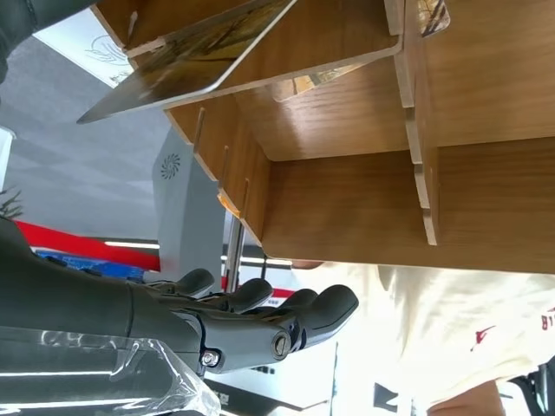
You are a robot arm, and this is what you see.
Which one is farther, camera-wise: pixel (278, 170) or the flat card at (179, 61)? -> pixel (278, 170)
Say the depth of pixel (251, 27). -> 10.5 cm
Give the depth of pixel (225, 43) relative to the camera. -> 10.2 cm
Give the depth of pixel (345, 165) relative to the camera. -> 22.7 cm
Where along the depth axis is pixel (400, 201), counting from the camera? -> 20.6 cm
